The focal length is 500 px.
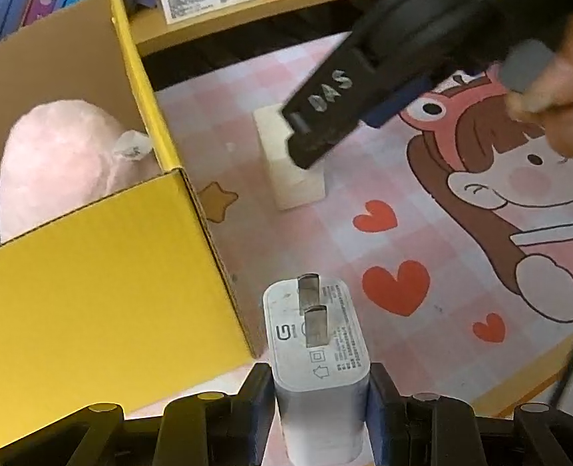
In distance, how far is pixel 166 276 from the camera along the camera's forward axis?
0.16 m

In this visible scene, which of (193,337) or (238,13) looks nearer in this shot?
(193,337)

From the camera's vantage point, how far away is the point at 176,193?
0.14 metres

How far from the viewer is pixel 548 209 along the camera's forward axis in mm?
262

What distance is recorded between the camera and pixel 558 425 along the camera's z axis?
0.08 m

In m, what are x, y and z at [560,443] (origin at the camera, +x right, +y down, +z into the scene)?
(0.050, 0.039, 0.075)

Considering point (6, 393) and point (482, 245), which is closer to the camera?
point (6, 393)

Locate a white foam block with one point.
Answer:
(281, 161)

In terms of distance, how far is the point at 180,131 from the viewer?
353 millimetres

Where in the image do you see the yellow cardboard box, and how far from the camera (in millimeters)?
(42, 300), 146 millimeters

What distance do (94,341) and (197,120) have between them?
0.738ft

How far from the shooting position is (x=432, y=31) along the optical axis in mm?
119

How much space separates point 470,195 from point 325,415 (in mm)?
193

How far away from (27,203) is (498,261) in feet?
0.76

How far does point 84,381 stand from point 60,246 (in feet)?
0.24

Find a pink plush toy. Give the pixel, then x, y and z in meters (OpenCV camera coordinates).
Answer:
(68, 154), at (-0.093, -0.034, 0.197)

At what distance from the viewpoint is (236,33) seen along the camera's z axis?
0.46 metres

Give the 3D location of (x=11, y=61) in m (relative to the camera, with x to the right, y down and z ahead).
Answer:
(-0.178, -0.111, 0.272)

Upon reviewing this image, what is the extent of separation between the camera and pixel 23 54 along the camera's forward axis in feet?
0.90

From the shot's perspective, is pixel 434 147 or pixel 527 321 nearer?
pixel 527 321

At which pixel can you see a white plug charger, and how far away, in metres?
(317, 361), 0.126 metres
